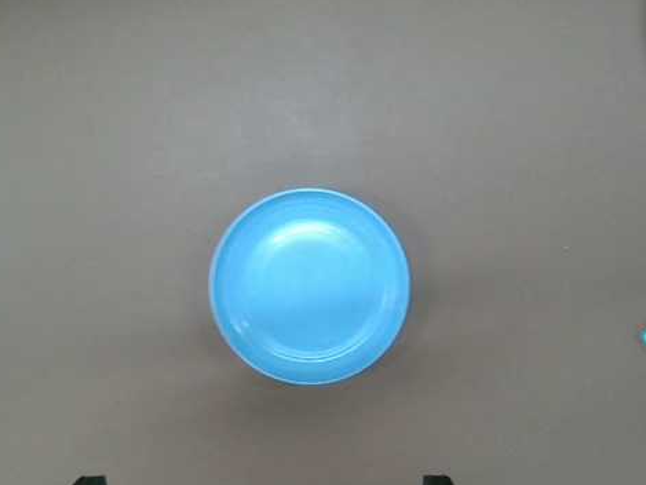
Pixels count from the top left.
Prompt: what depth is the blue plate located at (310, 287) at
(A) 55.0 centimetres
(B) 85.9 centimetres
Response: (A)

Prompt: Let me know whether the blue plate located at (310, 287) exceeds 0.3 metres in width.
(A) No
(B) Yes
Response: (A)

